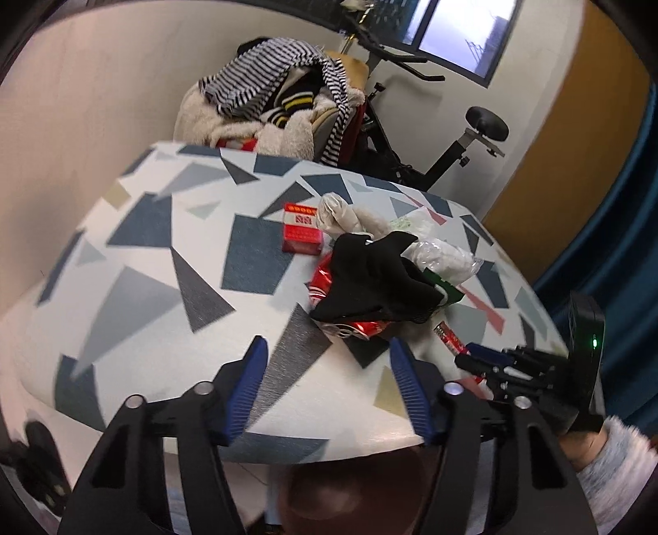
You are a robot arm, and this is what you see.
The z-distance from the camera to the green packet at pixel (446, 290) is 26.2 cm.
Straight-line distance, the exercise bike at pixel (448, 159) to the patterned table at pixel (165, 288): 112.7 cm.
The estimated depth of the black cloth at pixel (378, 280) from the camera is 25.3 cm.
The distance separating the red cigarette box at pixel (301, 232) and pixel (227, 313) is roughly 15.3 cm.
Ranking the exercise bike at pixel (448, 159) and the patterned table at pixel (165, 288) by depth, the farther comes out as the exercise bike.
The crushed red can at pixel (354, 327) lies at roughly 23.6 cm from the camera.
Taking depth into account, the black cloth at pixel (378, 280) and the green packet at pixel (446, 290) are 8.3 cm apart.
Going straight from pixel (188, 411) to the crushed red can at pixel (354, 327) covers 18.6 cm.
